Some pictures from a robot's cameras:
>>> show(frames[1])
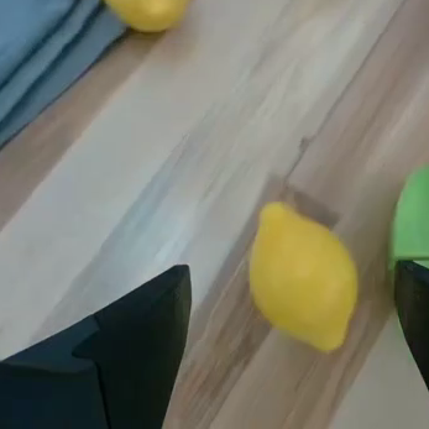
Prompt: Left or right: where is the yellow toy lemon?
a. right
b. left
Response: a

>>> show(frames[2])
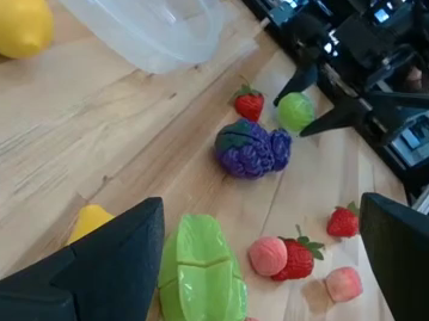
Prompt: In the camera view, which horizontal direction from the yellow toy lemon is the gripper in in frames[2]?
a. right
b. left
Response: a

